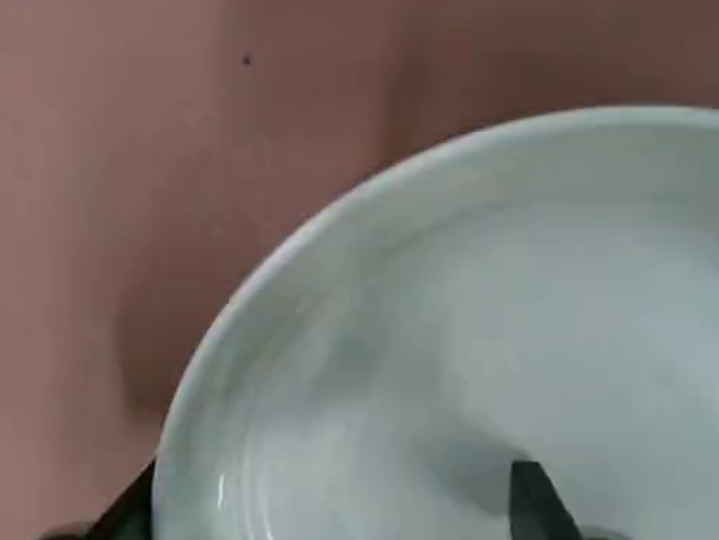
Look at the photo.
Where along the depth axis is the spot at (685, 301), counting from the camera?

132 mm

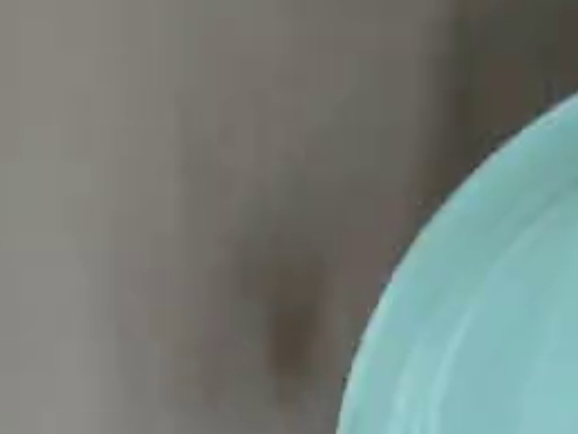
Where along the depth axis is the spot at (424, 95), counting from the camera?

200 mm

